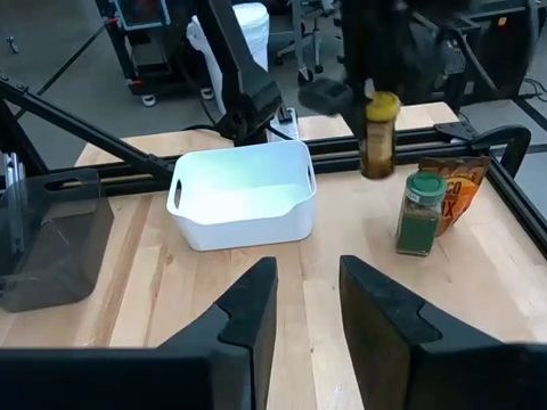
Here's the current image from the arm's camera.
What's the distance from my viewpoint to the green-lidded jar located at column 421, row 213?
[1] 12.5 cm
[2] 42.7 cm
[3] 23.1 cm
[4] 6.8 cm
2
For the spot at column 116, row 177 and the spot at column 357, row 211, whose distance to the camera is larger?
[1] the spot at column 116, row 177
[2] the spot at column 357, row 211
1
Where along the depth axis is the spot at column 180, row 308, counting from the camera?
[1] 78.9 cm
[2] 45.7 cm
2
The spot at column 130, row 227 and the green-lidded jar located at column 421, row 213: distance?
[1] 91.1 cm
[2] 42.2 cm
2
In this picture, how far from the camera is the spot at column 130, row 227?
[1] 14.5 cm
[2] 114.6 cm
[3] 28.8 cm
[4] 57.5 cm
4
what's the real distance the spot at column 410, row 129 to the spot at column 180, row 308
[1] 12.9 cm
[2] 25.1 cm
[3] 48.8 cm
3
